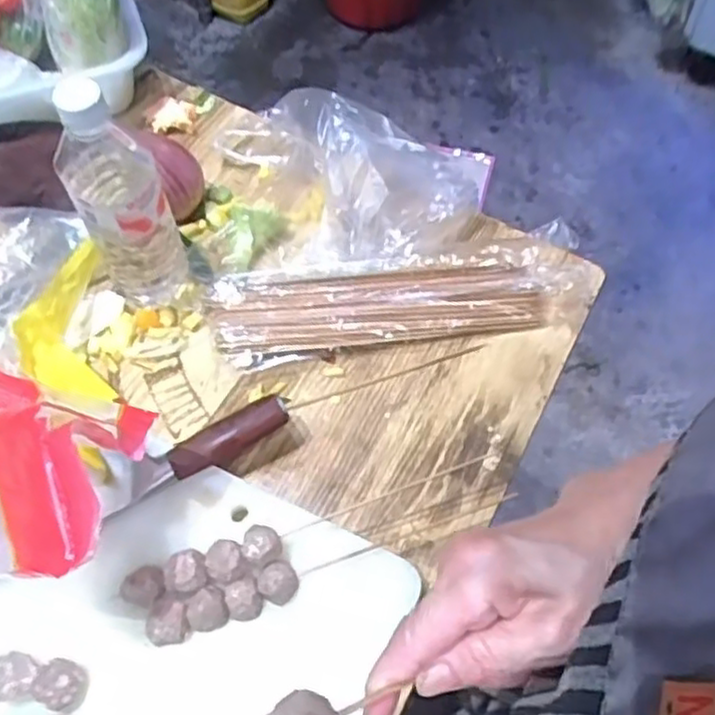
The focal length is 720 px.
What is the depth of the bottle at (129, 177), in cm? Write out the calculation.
Edges: (61, 80), (174, 298)
Real span ≈ 19.1 cm
Span in pixels = √((174 - 61)² + (298 - 80)²) = 246 px
Distance = focal length · real span / span in pixels = 720 · 19.1 / 246 = 55.9 cm
